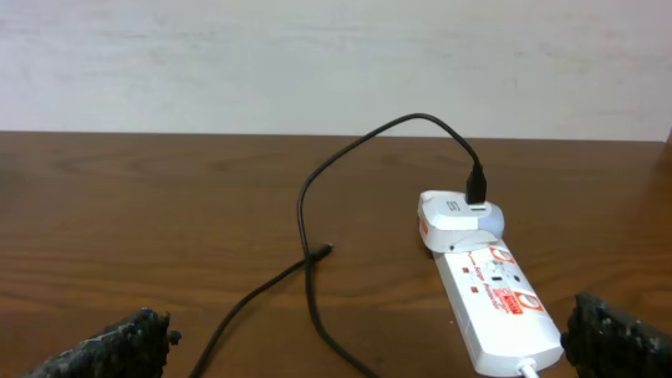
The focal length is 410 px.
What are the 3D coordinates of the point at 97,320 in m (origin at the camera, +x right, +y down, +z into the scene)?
(-0.180, 0.099, 0.310)

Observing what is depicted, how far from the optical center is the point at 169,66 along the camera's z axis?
0.568 meters

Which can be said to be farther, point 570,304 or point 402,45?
point 402,45

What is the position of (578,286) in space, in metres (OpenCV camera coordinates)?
(0.212, 0.085, 0.340)

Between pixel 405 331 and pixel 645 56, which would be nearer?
pixel 405 331

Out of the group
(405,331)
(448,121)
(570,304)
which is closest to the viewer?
(405,331)

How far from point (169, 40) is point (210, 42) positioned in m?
0.054

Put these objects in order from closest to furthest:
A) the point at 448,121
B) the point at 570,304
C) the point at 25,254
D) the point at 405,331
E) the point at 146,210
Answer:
the point at 405,331 < the point at 570,304 < the point at 25,254 < the point at 146,210 < the point at 448,121

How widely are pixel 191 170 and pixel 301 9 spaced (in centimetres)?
25.4

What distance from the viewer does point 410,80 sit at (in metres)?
0.580

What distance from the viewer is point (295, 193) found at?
1.545 ft

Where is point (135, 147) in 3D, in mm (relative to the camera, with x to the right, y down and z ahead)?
(-280, -58, 576)

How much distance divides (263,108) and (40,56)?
0.989ft

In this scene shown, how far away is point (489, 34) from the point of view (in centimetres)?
55.0

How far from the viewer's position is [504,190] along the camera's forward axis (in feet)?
1.581

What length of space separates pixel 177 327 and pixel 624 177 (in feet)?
1.838

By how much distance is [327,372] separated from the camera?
0.270m

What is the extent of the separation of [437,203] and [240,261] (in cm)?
18.3

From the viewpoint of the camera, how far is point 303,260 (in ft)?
1.203

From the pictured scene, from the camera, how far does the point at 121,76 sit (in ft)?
1.886

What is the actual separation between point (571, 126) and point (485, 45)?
200 millimetres

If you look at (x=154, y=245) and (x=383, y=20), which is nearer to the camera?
(x=154, y=245)

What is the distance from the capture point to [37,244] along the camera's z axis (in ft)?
1.274
